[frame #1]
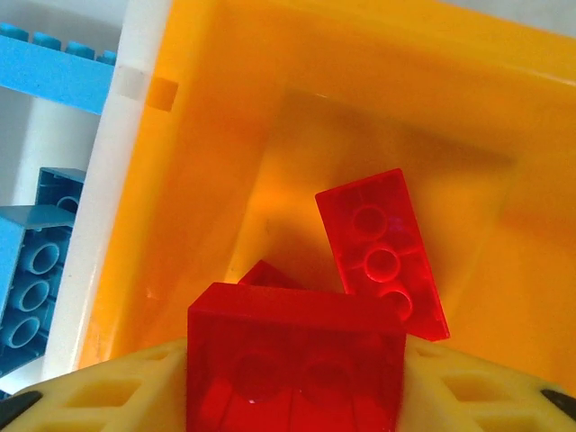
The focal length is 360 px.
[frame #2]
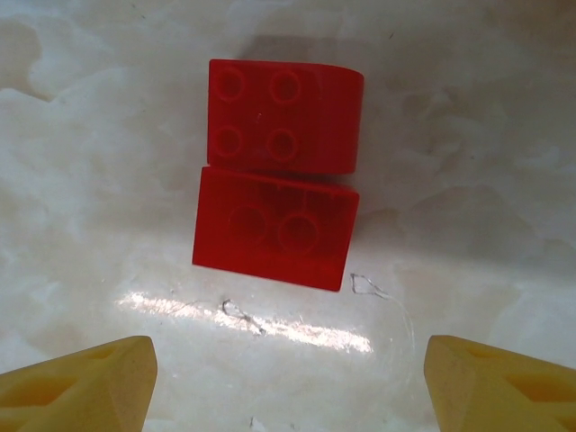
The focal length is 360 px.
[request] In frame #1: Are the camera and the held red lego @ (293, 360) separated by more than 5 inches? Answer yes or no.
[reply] no
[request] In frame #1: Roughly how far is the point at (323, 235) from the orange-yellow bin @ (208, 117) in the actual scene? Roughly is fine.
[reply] 3 inches
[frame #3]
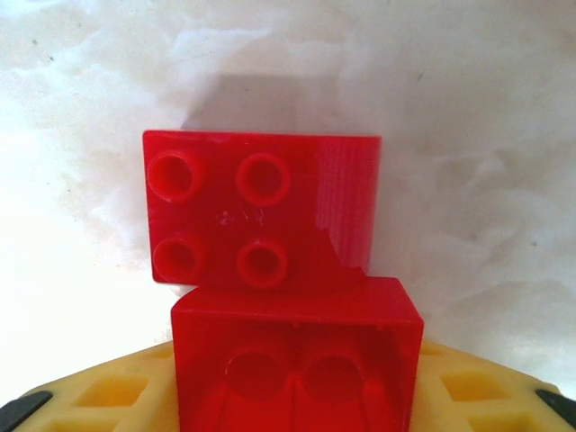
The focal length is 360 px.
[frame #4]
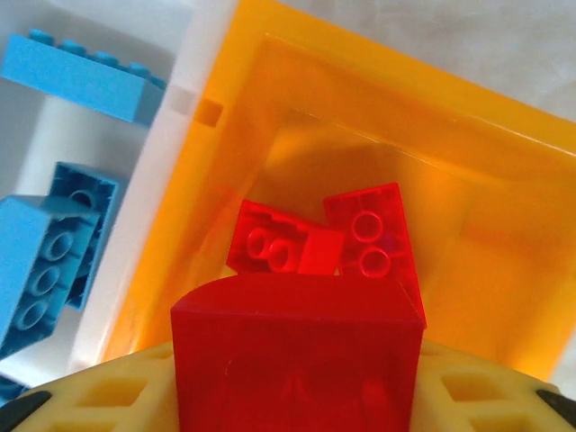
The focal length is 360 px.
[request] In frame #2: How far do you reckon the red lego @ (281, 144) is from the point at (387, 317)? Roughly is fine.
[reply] 3 inches
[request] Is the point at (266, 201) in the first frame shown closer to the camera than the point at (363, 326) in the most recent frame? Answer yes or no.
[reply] no
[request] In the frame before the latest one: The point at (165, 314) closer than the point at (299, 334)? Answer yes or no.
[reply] no
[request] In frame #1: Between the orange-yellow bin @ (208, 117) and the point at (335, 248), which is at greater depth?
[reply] the point at (335, 248)
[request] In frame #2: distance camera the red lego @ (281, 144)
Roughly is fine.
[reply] 4 inches
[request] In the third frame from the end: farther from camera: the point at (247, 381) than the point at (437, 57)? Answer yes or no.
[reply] yes
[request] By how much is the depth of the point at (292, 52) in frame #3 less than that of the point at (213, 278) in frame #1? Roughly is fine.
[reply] 3 inches
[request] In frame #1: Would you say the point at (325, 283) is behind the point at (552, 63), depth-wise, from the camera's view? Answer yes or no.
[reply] yes
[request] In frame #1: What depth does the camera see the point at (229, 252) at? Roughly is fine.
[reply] 6 inches
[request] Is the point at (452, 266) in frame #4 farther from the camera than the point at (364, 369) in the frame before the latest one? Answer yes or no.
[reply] yes
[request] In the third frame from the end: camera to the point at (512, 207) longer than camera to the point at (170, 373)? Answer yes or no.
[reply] no
